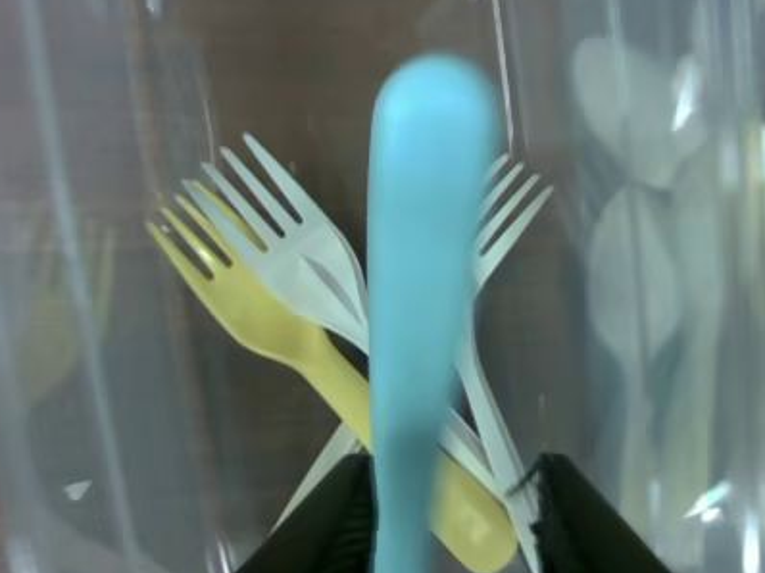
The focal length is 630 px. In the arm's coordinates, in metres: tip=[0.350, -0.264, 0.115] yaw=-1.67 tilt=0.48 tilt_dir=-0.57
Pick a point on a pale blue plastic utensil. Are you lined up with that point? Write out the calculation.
Pale blue plastic utensil: pixel (416, 297)
Spot straight below the gripper: (380, 356)
Error right in the image ≈ 0.012 m
Error up in the image ≈ 0.019 m
Image right, in the arm's axes = (cos(yaw), sin(yaw)) = (cos(-1.67), sin(-1.67)) = (-0.099, -0.995)
Image up, in the arm's axes = (-sin(yaw), cos(yaw)) = (0.995, -0.099)
Move = error right × image right + error up × image up = 0.012 × (-0.099, -0.995) + 0.019 × (0.995, -0.099) = (0.018, -0.014) m
New position = tip + move = (0.350, -0.264) + (0.018, -0.014) = (0.368, -0.278) m
Distance to move = √(0.018² + (-0.014)²) = 0.023 m
Lined up (within 0.02 m)? 0.023 ≥ 0.02, so no
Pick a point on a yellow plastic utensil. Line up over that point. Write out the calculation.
Yellow plastic utensil: pixel (266, 327)
Spot straight below the gripper: (380, 356)
Error right in the image ≈ -0.035 m
Error up in the image ≈ 0.011 m
Image right, in the arm's axes = (cos(yaw), sin(yaw)) = (cos(-1.67), sin(-1.67)) = (-0.099, -0.995)
Image up, in the arm's axes = (-sin(yaw), cos(yaw)) = (0.995, -0.099)
Move = error right × image right + error up × image up = -0.035 × (-0.099, -0.995) + 0.011 × (0.995, -0.099) = (0.014, 0.034) m
New position = tip + move = (0.350, -0.264) + (0.014, 0.034) = (0.364, -0.230) m
Distance to move = √(0.014² + 0.034²) = 0.037 m
Already lined up (within 0.02 m)? 0.037 ≥ 0.02, so no
